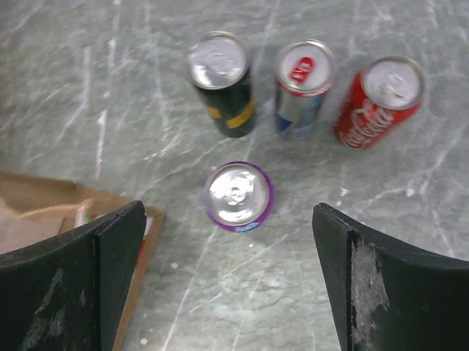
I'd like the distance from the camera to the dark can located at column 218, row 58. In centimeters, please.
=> 24.1 cm.
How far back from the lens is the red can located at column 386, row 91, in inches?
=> 10.0 in.
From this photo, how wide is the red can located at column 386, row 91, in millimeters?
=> 60 mm.
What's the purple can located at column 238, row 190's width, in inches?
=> 2.4 in.
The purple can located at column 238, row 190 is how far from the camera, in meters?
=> 0.249 m.
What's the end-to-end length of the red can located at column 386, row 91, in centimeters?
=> 11.1 cm.
